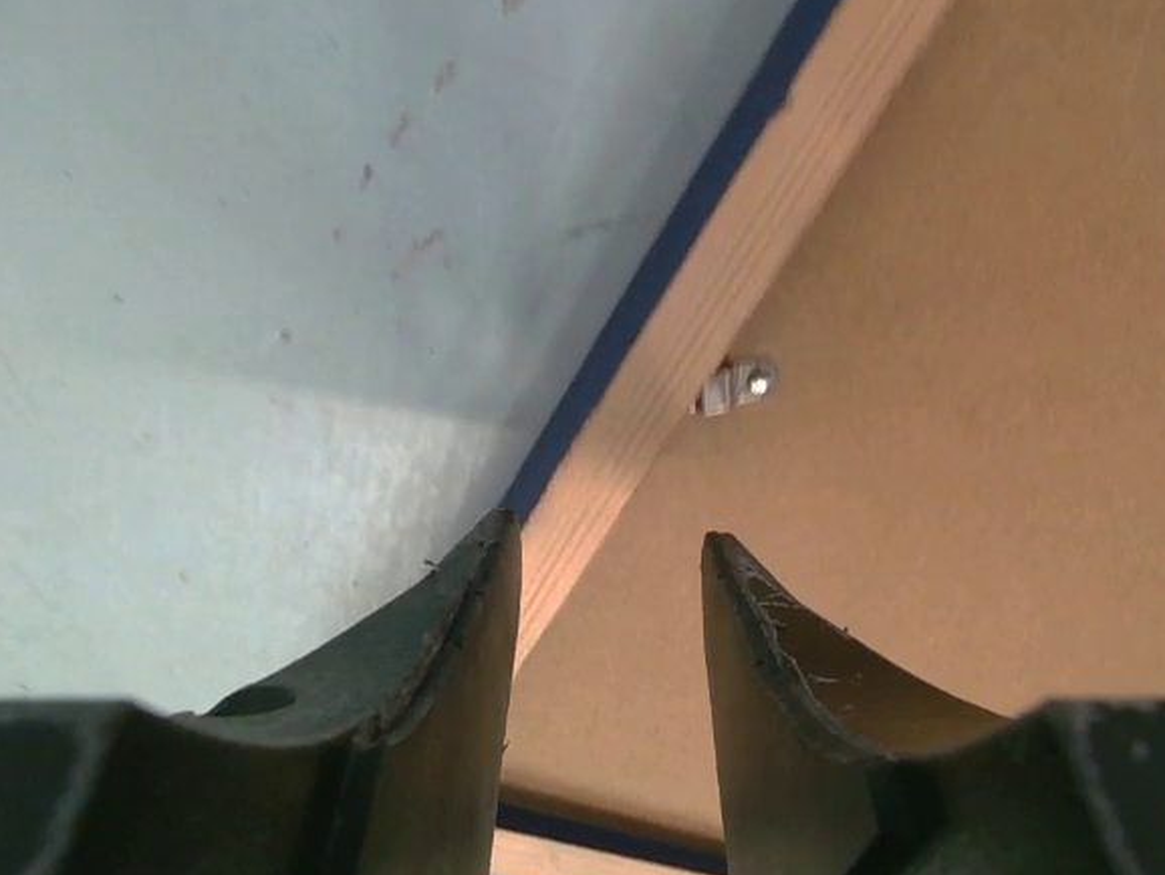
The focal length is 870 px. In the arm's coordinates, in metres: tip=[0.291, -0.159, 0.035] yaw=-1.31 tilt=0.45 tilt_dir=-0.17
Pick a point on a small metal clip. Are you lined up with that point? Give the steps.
Small metal clip: at (742, 382)
Spot straight below the gripper: (599, 503)
Error right in the image ≈ 0.028 m
Error up in the image ≈ 0.020 m
Image right, in the arm's axes = (cos(yaw), sin(yaw)) = (cos(-1.31), sin(-1.31)) = (0.258, -0.966)
Image up, in the arm's axes = (-sin(yaw), cos(yaw)) = (0.966, 0.258)
Move = error right × image right + error up × image up = 0.028 × (0.258, -0.966) + 0.020 × (0.966, 0.258) = (0.027, -0.022) m
Target = tip + move = (0.291, -0.159) + (0.027, -0.022) = (0.318, -0.181) m
Length of the move = √(0.027² + (-0.022)²) = 0.035 m
Lined up (within 0.02 m)? 0.035 ≥ 0.02, so no
